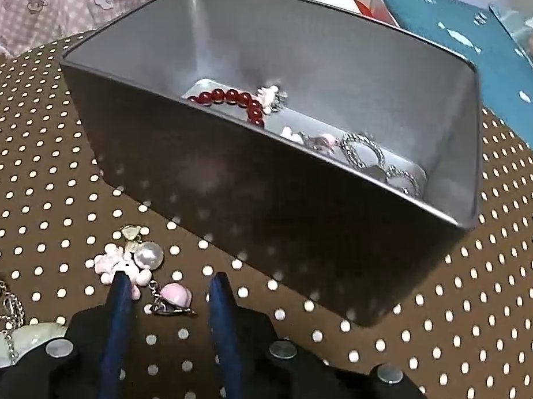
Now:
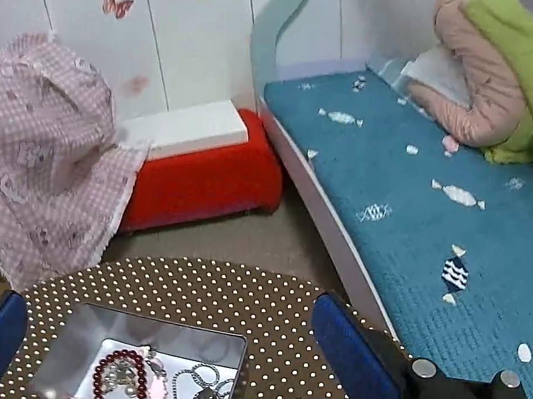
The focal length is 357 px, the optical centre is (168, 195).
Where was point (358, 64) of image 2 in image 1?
[482, 2]
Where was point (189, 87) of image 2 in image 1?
out of view
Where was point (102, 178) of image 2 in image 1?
hidden
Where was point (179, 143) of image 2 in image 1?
hidden
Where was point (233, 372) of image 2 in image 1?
[403, 162]
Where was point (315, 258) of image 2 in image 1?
hidden
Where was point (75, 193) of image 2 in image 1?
hidden
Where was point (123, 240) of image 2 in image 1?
hidden
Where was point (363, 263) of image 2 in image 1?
hidden
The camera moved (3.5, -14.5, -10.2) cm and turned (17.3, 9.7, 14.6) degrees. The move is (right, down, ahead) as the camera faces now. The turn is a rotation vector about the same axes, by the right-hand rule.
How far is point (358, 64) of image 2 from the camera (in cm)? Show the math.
Same point in image 1: (482, 2)
Lens distortion: too large to triangulate
Depth by eye ≈ 134.8 cm
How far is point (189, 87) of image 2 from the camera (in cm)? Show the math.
Same point in image 1: out of view, so can't triangulate
Depth by eye ≈ 142.7 cm
